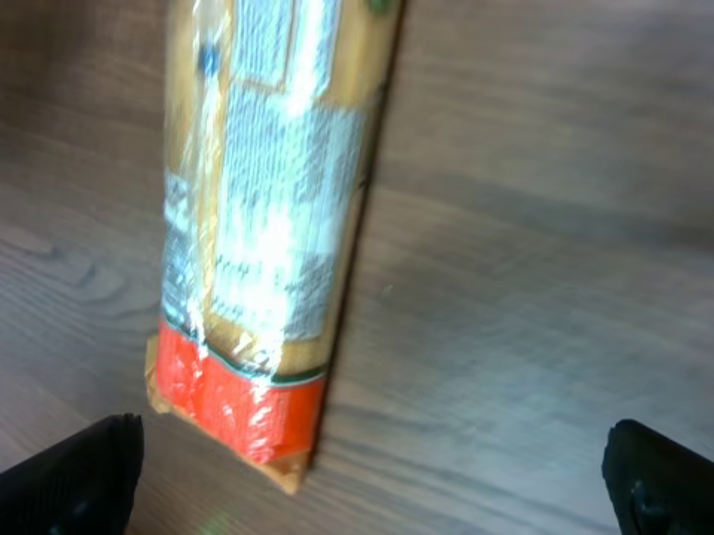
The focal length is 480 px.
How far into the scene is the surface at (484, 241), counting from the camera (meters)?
about 0.154 m
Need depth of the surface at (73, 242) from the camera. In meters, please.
about 0.285 m
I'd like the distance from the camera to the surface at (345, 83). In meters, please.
about 0.142 m
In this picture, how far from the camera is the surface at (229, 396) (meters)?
about 0.190 m
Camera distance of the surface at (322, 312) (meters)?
about 0.175 m
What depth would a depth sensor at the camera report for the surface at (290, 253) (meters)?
about 0.161 m
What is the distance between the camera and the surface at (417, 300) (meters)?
about 0.173 m
